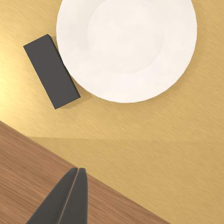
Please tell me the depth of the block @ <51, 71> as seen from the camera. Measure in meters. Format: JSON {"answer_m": 0.385}
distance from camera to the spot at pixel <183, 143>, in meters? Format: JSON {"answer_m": 0.426}
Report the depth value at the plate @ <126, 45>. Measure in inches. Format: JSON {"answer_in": 15.8}
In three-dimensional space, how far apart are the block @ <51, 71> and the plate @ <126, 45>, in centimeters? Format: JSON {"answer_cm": 12.9}
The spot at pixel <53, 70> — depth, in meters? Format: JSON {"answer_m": 0.385}
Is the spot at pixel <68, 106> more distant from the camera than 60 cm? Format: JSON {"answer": false}
